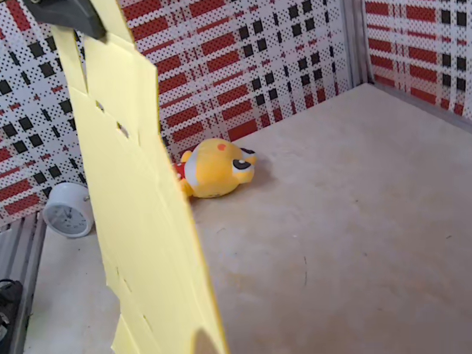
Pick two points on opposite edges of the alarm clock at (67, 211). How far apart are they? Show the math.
Physical size ~ 9.3 cm
Edges: (67, 182), (67, 237)
Size in the image = 237 - 182 = 55 px
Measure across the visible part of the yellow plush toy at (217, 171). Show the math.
Physical size ~ 8.6 cm
Edges: (210, 138), (223, 194)
Size in the image = sqrt((223 - 210)**2 + (194 - 138)**2) = 57 px
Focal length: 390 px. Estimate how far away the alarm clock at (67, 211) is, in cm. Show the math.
Distance from the camera = focal length * physical size / size in the image = 390 * 9.3 / 55 = 65.9 cm
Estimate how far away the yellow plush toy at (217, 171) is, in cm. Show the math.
Distance from the camera = focal length * physical size / size in the image = 390 * 8.6 / 57 = 58.8 cm
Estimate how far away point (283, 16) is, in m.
0.793
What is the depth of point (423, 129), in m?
0.643
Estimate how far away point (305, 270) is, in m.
0.483
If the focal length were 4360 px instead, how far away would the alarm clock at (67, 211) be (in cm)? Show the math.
Distance from the camera = focal length * physical size / size in the image = 4360 * 9.3 / 55 = 737.2 cm
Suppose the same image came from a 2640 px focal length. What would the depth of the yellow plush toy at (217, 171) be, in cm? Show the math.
Distance from the camera = focal length * physical size / size in the image = 2640 * 8.6 / 57 = 398.3 cm
